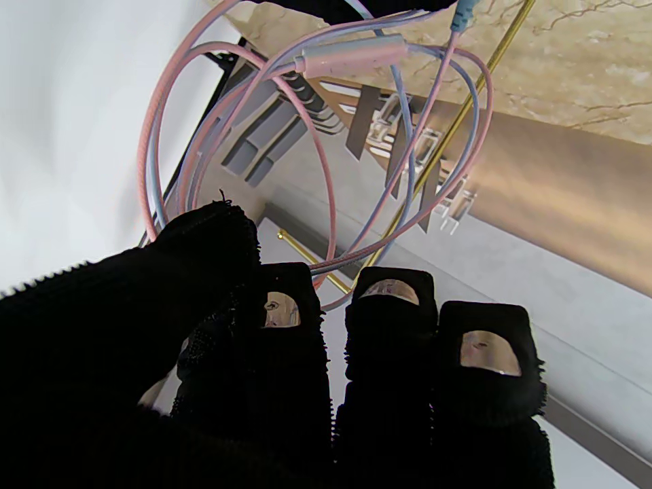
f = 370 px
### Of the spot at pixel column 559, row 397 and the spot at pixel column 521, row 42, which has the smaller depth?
The spot at pixel column 521, row 42

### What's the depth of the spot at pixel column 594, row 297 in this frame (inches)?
17.4 inches

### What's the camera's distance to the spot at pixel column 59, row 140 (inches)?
52.2 inches

